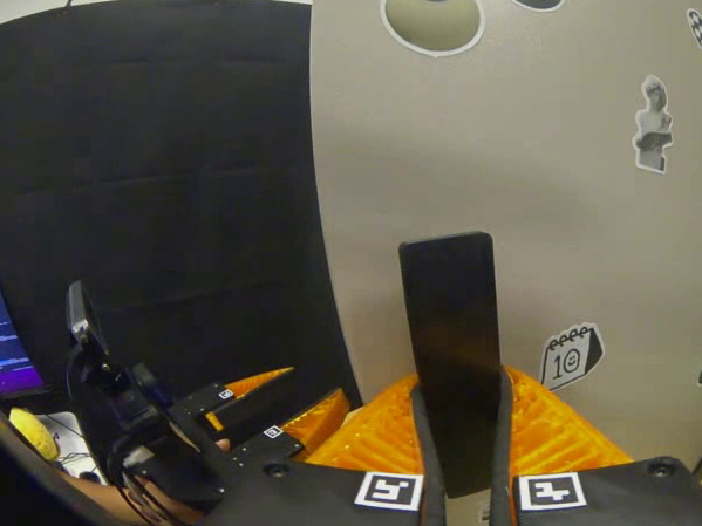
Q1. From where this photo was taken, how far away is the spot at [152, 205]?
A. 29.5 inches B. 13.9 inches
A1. A

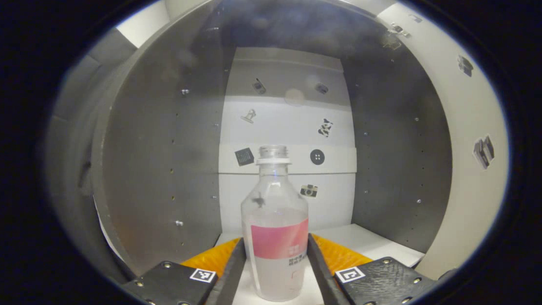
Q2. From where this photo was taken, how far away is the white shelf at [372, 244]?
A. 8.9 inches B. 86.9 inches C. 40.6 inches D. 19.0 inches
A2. A

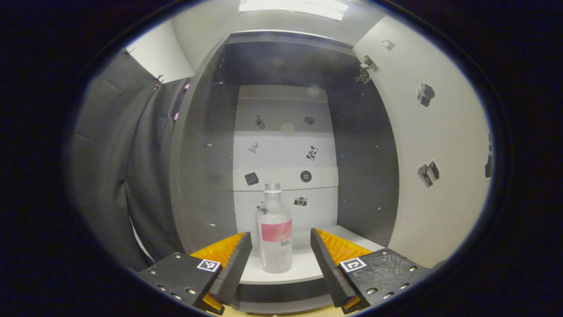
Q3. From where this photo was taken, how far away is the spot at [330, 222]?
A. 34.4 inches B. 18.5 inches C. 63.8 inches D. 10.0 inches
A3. B

